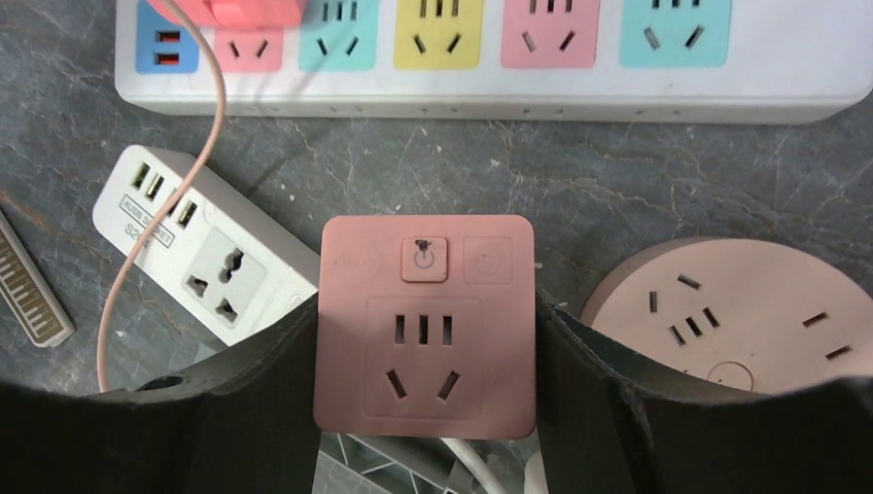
Query: Suppose the plug at (425,347) gets towed away from the long white power strip at (704,61). Which side of the plug at (425,347) is at the back, left or right?
Result: Right
Query: If this photo were flipped upside down, would the plug at (425,347) appear above the long white power strip at (704,61)?
Result: Yes
Query: Someone sees this photo directly on a screen. Which half, left or right, should they look at to find the long white power strip at (704,61)?
Result: Right
